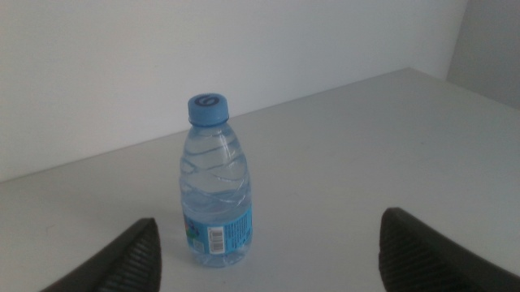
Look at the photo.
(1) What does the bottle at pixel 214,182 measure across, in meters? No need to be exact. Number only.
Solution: 0.07
